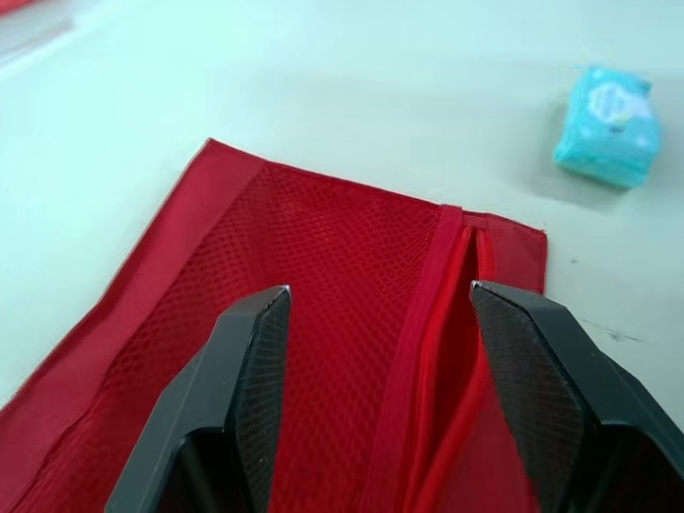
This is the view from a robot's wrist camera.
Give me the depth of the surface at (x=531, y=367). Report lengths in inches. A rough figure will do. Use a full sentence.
Relative to the camera, the surface at (x=531, y=367) sits at a depth of 3 inches.
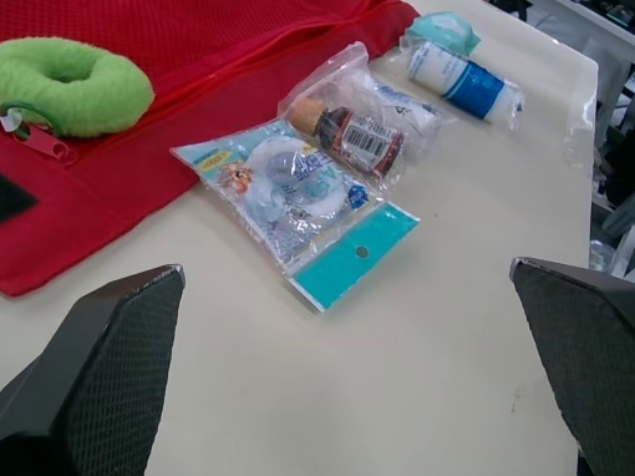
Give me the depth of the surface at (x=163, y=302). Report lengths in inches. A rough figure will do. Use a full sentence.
Relative to the camera, the surface at (x=163, y=302) sits at a depth of 4 inches.
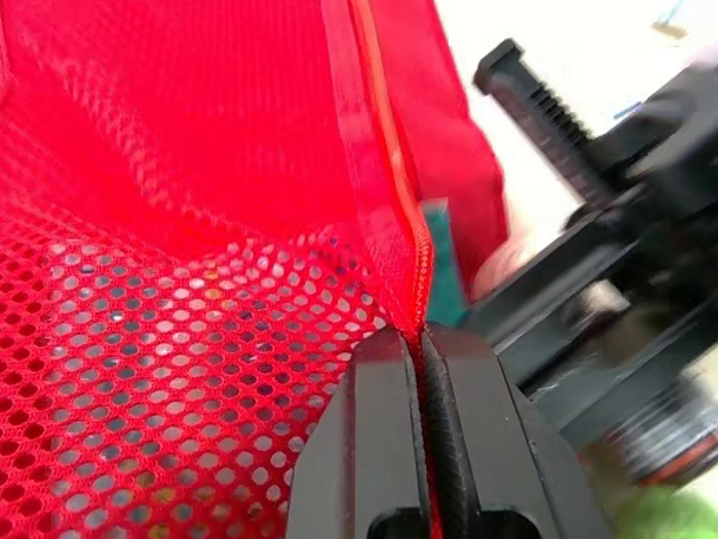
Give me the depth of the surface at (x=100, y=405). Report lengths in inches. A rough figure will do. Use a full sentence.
Relative to the camera, the surface at (x=100, y=405) sits at a depth of 4 inches.
